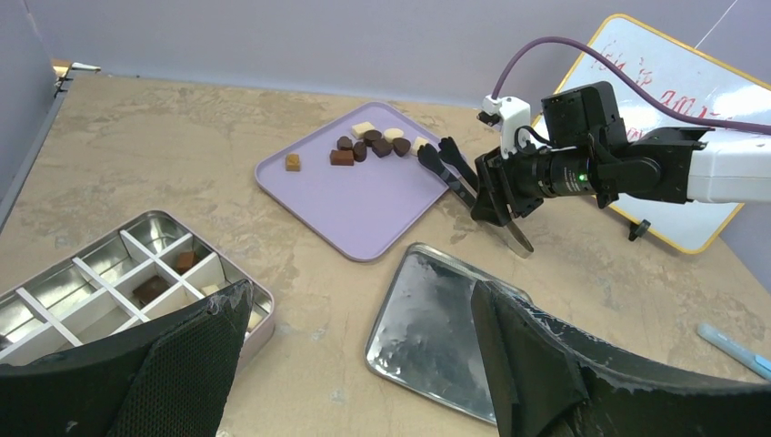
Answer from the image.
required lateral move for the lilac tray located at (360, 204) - Left.
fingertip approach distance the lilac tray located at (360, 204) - 31.8 cm.
